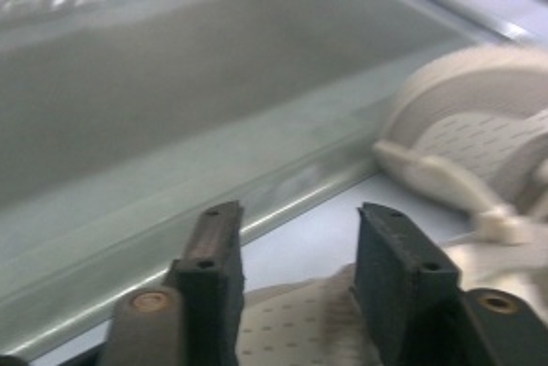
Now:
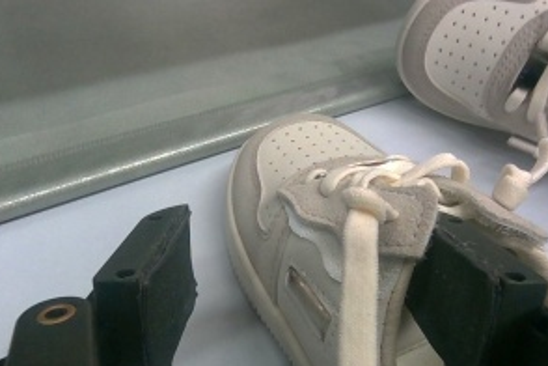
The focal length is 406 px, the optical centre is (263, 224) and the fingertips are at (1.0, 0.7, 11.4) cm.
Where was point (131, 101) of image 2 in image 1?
[85, 215]
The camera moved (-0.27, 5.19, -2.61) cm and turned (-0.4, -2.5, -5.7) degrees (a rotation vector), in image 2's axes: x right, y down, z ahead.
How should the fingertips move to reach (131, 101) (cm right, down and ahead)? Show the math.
In image 1: (85, 215)
Lens distortion: small
Without the rotation = (85, 215) rotated by (0.4, 2.5, 5.7) degrees = (108, 196)
Parallax in y = 196 - 101 = 95 px
Pixels from centre = 196 - 224 = -28 px
Depth = (focal length · move down - pixels from centre · move ahead) / parallax = (406 · 5.19 - (-28) · (-2.61)) / 95 = (2107.14 - 73.08) / 95 = 2034.06 / 95 = 21.4 cm
Right of the camera = (x - centre x) · depth / focal length = (131 - 263) · 21.4 / 406 = -7.0 cm
Down from the camera = (y - centre y) · depth / focal length = (101 - 224) · 21.4 / 406 = -6.5 cm
From the fingertips = (right, down, depth) - fingertips = (-7.0, -6.5, 21.4) - (1.0, 0.7, 11.4) = (-8.0, -7.2, 10.0) cm
Is that point where the fingertips would close? no
